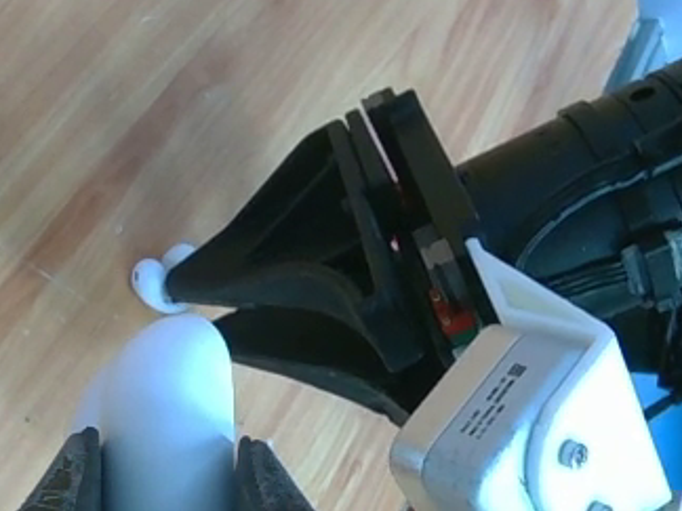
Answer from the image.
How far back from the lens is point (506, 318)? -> 7.9 in
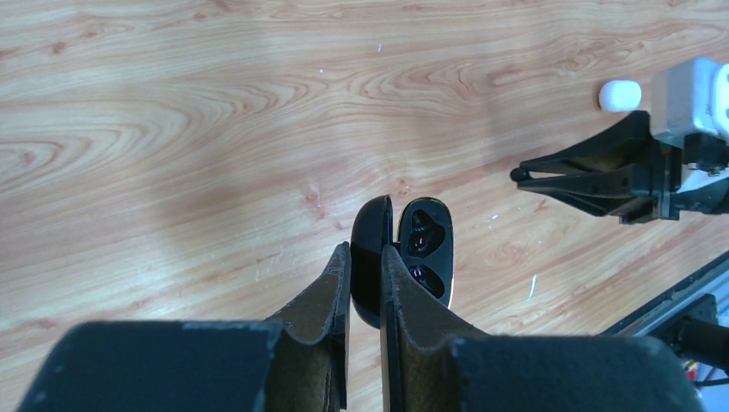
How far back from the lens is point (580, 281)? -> 19.2 in
